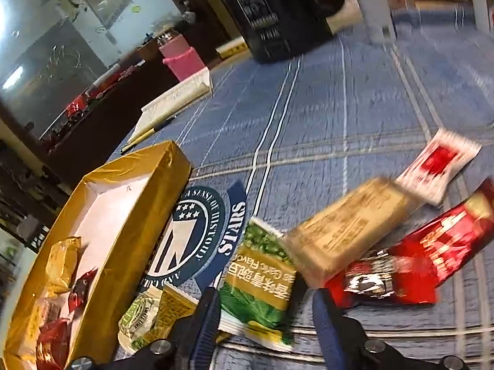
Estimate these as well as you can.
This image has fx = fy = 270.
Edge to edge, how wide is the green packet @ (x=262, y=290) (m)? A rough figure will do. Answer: It's about 0.05 meters across.
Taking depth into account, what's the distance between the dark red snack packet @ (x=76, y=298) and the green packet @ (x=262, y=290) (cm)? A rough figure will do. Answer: Close to 22 centimeters.
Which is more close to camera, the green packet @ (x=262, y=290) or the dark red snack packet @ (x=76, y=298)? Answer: The green packet, by the look of it.
